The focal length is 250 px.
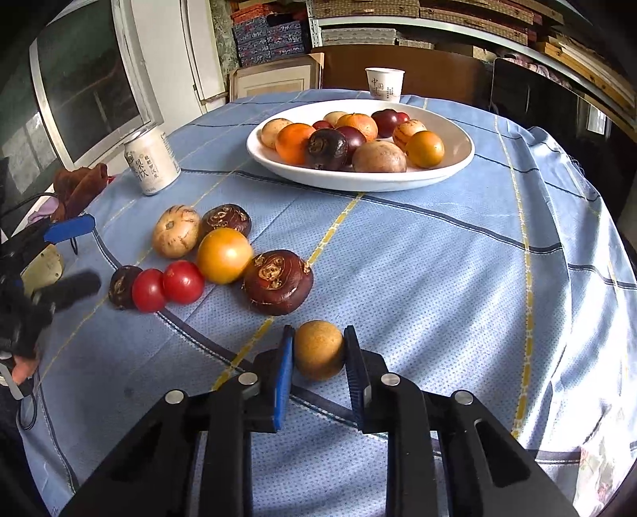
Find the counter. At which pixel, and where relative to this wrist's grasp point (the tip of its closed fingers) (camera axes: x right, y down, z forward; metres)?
[438,271], offset (0.078, -0.037, 0.022)

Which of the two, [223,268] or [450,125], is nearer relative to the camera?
[223,268]

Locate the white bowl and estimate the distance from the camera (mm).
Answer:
(458, 167), 169 mm

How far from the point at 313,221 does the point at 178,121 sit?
150.1cm

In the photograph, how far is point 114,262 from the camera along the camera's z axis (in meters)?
0.20

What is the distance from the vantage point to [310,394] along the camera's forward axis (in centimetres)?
11.3

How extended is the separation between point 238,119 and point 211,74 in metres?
1.25

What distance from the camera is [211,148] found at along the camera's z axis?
0.34 metres

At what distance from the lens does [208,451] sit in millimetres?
43

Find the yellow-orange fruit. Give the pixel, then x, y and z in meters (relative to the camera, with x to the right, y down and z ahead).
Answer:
(425, 148), at (0.098, -0.115, 0.193)

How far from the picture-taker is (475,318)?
0.411 feet

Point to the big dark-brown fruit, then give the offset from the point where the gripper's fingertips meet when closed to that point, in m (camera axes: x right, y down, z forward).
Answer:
[279, 281], offset (-0.024, -0.031, 0.006)

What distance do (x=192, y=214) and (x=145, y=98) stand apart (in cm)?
146.2

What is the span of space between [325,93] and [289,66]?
35.08 inches

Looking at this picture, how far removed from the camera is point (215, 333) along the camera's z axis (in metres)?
0.14

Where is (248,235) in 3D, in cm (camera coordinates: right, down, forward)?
(-5.7, -2.9, 19.0)

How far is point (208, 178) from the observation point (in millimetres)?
267

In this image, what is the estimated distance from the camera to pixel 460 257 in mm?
156

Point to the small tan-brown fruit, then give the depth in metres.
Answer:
(319, 350), 0.105 metres

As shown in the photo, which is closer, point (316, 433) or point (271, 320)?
point (316, 433)

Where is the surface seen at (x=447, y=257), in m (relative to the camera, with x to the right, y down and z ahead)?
(0.090, -0.009, 0.157)

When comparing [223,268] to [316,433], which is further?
[223,268]
